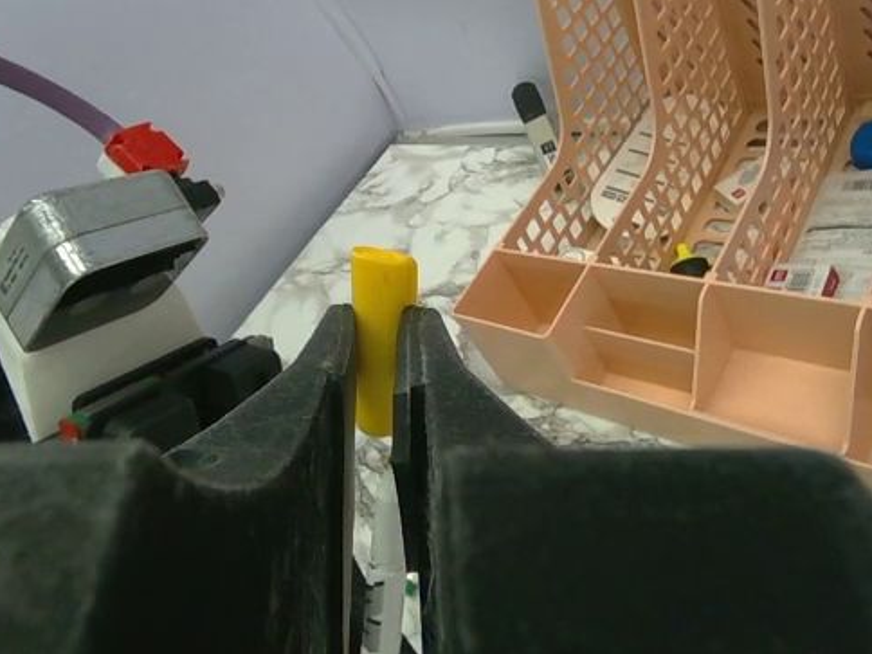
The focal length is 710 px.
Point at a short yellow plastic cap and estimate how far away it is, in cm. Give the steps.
Position in the image: (379, 334)
Endpoints: (383, 249), (383, 436)
Span in the image = 436 - 249 = 187 px
Real span ~ 3.7 cm
Distance = focal length * real span / span in the image = 710 * 3.7 / 187 = 14.0 cm
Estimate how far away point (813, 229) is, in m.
0.49
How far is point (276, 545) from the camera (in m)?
0.06
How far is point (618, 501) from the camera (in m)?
0.03
